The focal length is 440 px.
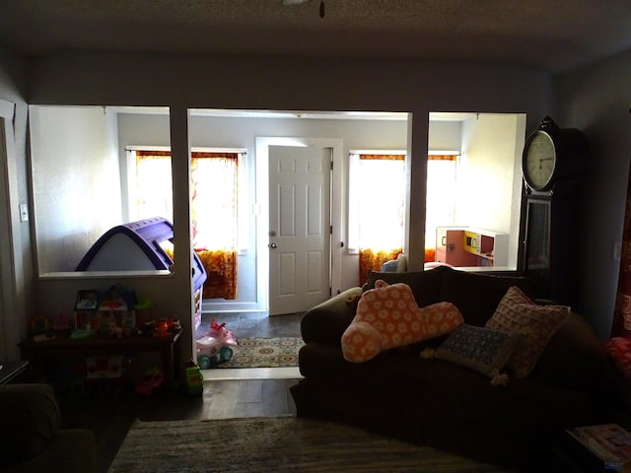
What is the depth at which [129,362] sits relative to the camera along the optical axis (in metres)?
3.22

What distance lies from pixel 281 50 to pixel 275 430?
246 cm

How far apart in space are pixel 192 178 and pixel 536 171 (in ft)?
11.9

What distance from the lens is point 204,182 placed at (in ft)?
17.1

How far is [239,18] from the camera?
2.49 meters

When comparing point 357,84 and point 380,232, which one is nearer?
point 357,84

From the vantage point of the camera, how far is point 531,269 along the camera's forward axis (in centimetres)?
325

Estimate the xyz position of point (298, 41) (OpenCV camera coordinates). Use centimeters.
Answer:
(-11, -126, 287)

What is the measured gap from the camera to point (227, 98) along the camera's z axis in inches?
125

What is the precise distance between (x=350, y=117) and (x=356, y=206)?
3.50 feet

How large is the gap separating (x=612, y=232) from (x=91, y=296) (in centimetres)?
358

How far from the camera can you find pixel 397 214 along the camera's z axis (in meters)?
5.51

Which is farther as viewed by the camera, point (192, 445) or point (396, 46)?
point (396, 46)

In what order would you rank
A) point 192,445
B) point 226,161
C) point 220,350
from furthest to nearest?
point 226,161
point 220,350
point 192,445

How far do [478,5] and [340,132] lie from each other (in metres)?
3.11

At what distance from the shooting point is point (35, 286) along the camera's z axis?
10.3ft

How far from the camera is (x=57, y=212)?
3518mm

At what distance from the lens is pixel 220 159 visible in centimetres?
520

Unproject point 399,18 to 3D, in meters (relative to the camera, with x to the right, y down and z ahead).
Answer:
(0.47, -1.22, 2.48)

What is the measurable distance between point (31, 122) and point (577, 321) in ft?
12.3

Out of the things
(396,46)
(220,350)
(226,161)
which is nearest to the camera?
(396,46)

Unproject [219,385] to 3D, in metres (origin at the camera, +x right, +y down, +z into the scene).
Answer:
(-0.71, 1.10, 3.27)

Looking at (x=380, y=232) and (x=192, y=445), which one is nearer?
(x=192, y=445)
